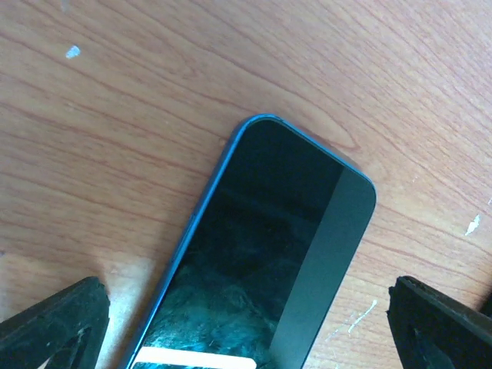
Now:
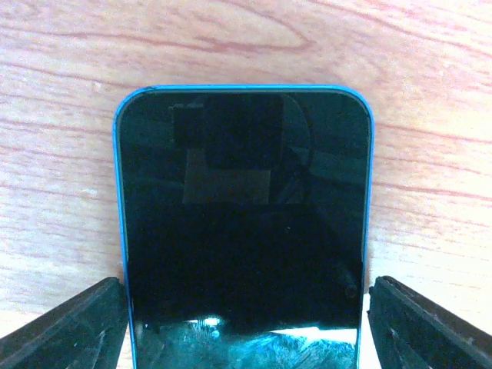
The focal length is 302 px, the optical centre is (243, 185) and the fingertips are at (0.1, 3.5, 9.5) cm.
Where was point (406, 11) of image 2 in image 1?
[405, 142]
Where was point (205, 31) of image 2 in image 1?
[303, 123]
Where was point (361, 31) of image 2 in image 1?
[383, 147]
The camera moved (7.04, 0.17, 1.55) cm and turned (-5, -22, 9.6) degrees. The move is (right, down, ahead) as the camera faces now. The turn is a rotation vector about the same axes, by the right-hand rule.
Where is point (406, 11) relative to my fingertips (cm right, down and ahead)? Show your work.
Same point in image 1: (405, 142)
Lens distortion: small
With the camera's turn undone = (405, 142) rotated by (5, 22, -9.6) degrees = (595, 43)
Parallax in x = 595 - 406 = 189 px
Pixels from centre = 595 - 243 = 352 px
Depth = (focal length · move right - pixels from centre · move ahead) / parallax = (302 · 7.04 - 352 · 1.55) / 189 = (2126.08 - 545.6) / 189 = 1580.48 / 189 = 8.4 cm
Right of the camera = (x - centre x) · depth / focal length = (406 - 243) · 8.4 / 302 = 4.5 cm
Down from the camera = (y - centre y) · depth / focal length = (11 - 185) · 8.4 / 302 = -4.8 cm
Offset = (right, down, depth) - fingertips = (4.5, -4.8, 8.4) - (0.1, 3.5, 9.5) = (4.4, -8.3, -1.1) cm
Between the fingers? no
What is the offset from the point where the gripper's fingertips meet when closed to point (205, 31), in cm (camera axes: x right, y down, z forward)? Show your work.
Same point in image 1: (303, 123)
Lens distortion: small
With the camera's turn undone = (303, 123) rotated by (5, 22, -9.6) degrees = (427, 60)
Parallax in x = 427 - 205 = 222 px
Pixels from centre = 427 - 243 = 184 px
Depth = (focal length · move right - pixels from centre · move ahead) / parallax = (302 · 7.04 - 184 · 1.55) / 222 = (2126.08 - 285.2) / 222 = 1840.88 / 222 = 8.3 cm
Right of the camera = (x - centre x) · depth / focal length = (205 - 243) · 8.3 / 302 = -1.0 cm
Down from the camera = (y - centre y) · depth / focal length = (31 - 185) · 8.3 / 302 = -4.2 cm
Offset = (right, down, depth) - fingertips = (-1.0, -4.2, 8.3) - (0.1, 3.5, 9.5) = (-1.1, -7.7, -1.2) cm
Between the fingers? no
